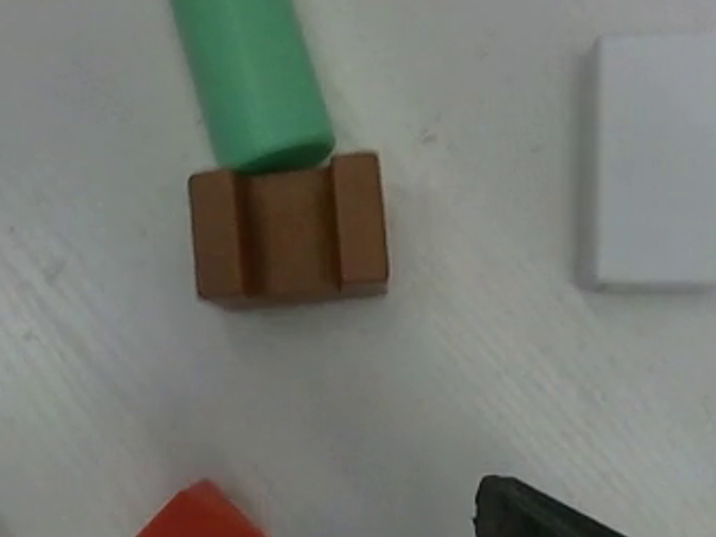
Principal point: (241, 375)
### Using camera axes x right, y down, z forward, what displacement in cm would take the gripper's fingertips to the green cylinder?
0.5, -8.9, 4.8

